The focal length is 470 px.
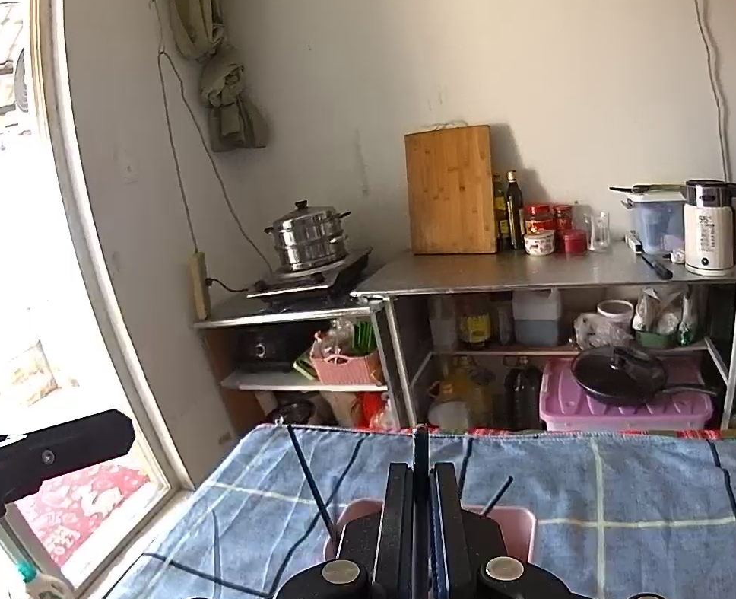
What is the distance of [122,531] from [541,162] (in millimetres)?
1961

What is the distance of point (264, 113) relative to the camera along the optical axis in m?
1.792

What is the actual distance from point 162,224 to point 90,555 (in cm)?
117.5

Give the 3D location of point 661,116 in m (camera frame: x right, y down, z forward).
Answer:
(0.936, -0.644, 1.243)

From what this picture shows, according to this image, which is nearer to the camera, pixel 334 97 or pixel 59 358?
pixel 334 97

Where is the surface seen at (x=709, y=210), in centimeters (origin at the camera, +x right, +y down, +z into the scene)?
(82.3, -25.1, 91.6)

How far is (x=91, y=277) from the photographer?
1.330m

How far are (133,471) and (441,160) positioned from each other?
192.3 centimetres

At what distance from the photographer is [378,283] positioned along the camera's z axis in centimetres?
142.3

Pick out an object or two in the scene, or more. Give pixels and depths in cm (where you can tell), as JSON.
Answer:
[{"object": "table", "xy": [683, 534], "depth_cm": 35.2}, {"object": "pink utensil holder", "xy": [512, 526]}]

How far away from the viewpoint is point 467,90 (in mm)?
1496

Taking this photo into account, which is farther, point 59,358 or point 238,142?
point 59,358

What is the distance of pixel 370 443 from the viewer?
65.1 centimetres

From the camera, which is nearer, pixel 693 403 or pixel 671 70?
pixel 693 403

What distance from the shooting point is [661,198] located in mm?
1129

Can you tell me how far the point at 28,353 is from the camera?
3.320m

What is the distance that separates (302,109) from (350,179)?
0.352 metres

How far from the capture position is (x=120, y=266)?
4.463 ft
